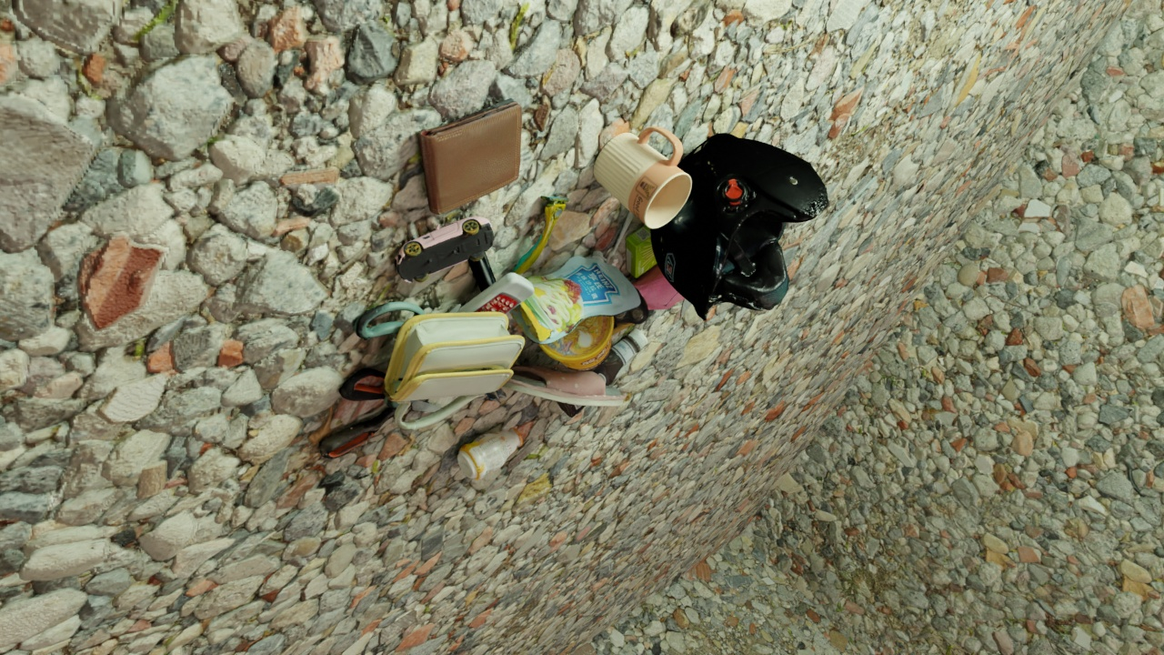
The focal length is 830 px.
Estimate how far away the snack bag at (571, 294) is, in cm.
117.1
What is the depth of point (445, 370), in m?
1.040
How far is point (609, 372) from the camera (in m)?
1.464
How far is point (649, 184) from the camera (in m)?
1.042
